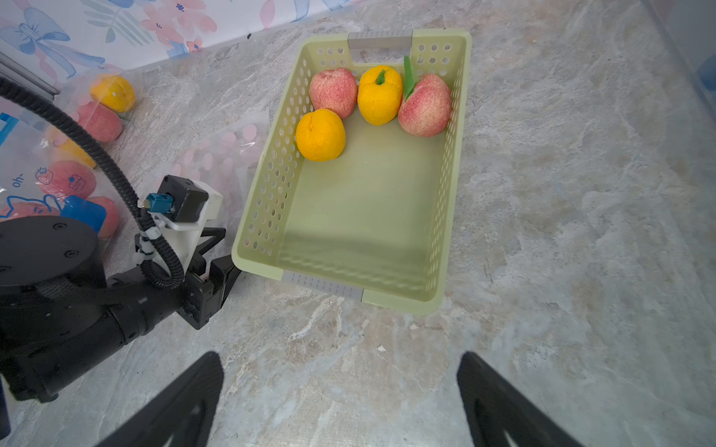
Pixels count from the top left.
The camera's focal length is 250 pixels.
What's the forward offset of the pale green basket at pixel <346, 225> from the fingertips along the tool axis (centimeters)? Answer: 23.9 centimeters.
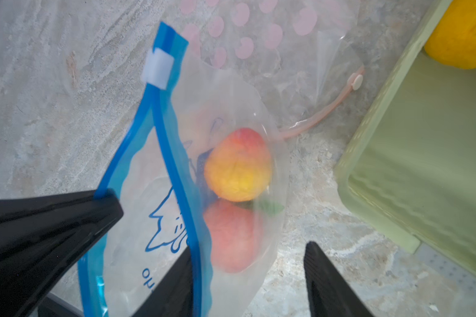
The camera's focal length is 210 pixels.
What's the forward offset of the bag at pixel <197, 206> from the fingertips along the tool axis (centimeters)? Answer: 0.6 centimeters.
